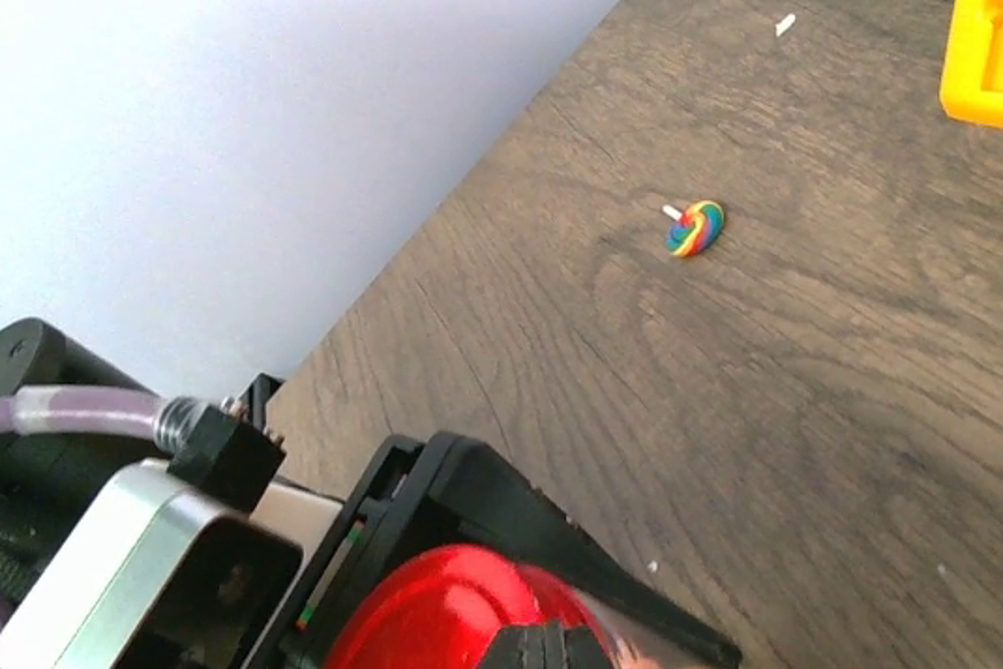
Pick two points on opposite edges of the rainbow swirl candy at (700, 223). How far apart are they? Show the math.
True span ≈ 2.8 cm
Endpoints: (672, 252), (718, 206)
Apparent span = √((718 − 672)² + (252 − 206)²) = 65 px
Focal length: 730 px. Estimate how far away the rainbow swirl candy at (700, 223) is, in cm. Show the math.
Distance = focal length × true span ÷ apparent span = 730 × 2.8 ÷ 65 = 31.4 cm
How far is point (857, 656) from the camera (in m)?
0.193
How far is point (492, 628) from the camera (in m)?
0.114
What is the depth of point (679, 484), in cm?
26.3
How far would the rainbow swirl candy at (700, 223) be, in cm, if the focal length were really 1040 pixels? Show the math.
Distance = focal length × true span ÷ apparent span = 1040 × 2.8 ÷ 65 = 44.8 cm
